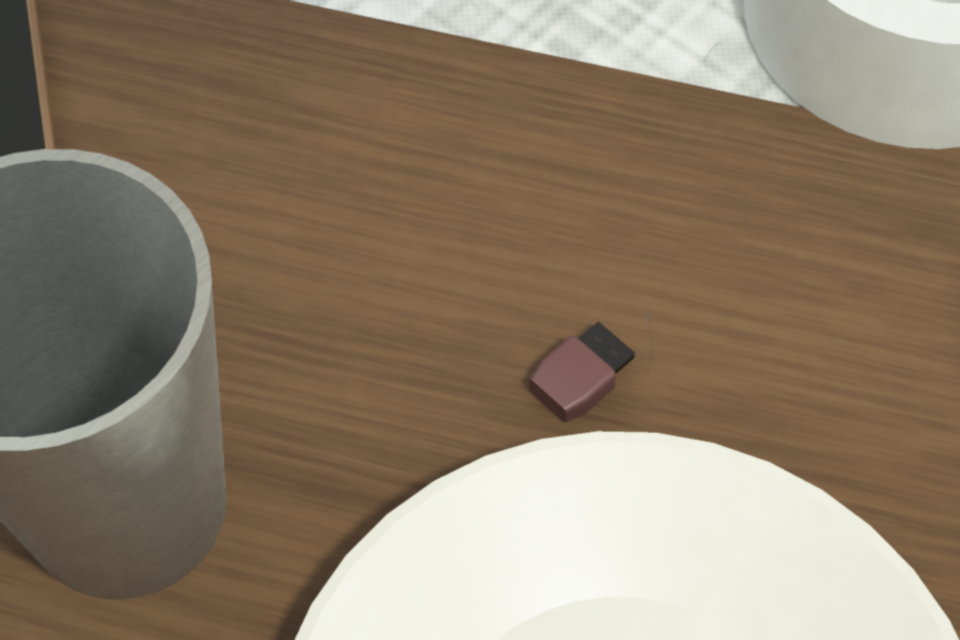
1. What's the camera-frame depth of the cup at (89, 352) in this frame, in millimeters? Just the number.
455
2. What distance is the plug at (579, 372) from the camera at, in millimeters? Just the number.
481
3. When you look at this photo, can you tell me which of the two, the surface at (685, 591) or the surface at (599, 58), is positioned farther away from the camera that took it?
surface at (599, 58)
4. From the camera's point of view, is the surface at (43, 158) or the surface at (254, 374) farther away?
surface at (254, 374)
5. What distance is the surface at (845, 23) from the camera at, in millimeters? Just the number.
497
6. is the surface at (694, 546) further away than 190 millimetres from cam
Yes
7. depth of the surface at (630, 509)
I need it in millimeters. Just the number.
456
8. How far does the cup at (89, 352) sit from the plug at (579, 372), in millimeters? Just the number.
128
